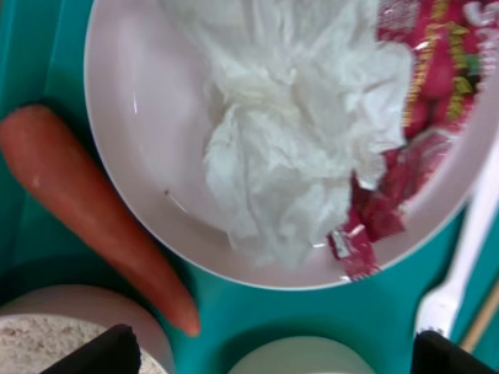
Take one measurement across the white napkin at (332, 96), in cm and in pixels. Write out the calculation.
Physical size ~ 7.5 cm
Edges: (215, 128), (411, 75)
Apparent size = sqrt((411 - 215)**2 + (128 - 75)**2) = 203 px
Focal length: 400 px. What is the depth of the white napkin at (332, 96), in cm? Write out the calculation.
Depth = focal length * physical size / apparent size = 400 * 7.5 / 203 = 14.8 cm
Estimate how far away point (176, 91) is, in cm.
18.2
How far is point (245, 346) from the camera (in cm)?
23.7
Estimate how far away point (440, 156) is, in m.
0.172
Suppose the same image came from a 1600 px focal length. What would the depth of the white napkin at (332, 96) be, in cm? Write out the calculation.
Depth = focal length * physical size / apparent size = 1600 * 7.5 / 203 = 59.1 cm
